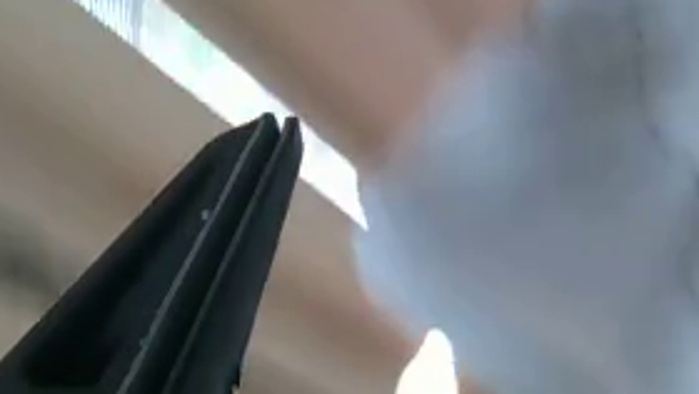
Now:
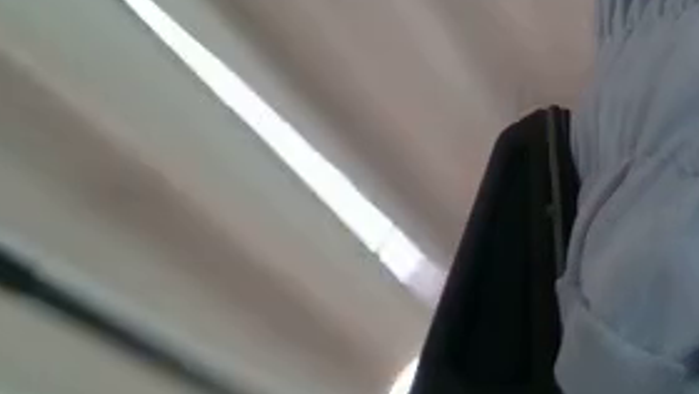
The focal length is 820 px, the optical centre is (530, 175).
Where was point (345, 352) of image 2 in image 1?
[371, 338]
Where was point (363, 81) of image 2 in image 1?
[369, 85]
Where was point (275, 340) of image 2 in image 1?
[305, 328]
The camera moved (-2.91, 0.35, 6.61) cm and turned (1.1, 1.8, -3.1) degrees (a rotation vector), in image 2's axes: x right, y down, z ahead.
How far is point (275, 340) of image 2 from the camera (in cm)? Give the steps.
Match in image 1: (305, 328)
Lens distortion: small
Corrected for the turn = (305, 328) rotated by (-1.1, -1.8, 3.1) degrees = (268, 333)
Shift in x = 268 - 275 = -7 px, too small to triangulate
Depth ≈ 100.8 cm
